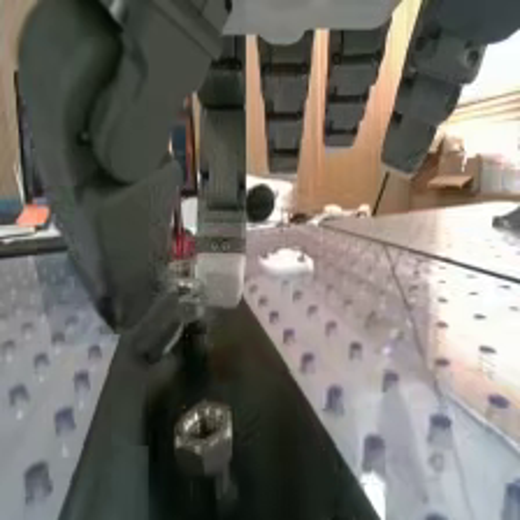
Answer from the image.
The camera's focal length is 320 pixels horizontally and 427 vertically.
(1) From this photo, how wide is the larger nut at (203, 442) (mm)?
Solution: 13
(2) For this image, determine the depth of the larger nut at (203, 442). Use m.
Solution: 0.069
